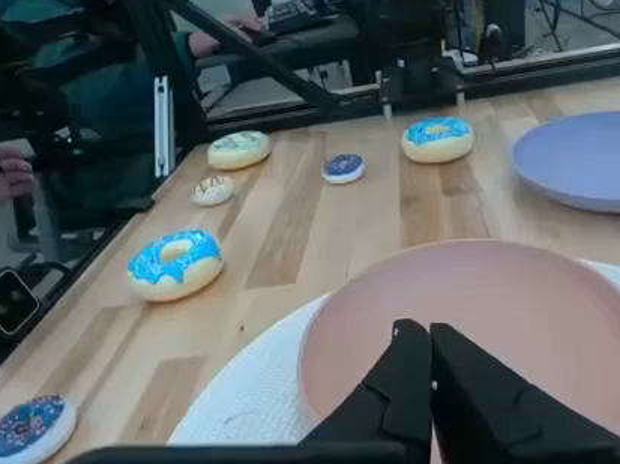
Does a 10 cm opening suffice to grasp the cream donut at (177,263) across its width? Reply YES or NO.
YES

In terms of distance to the camera, which is greater: the mini blue donut at (344,168) or the plate at (614,161)?
mini blue donut

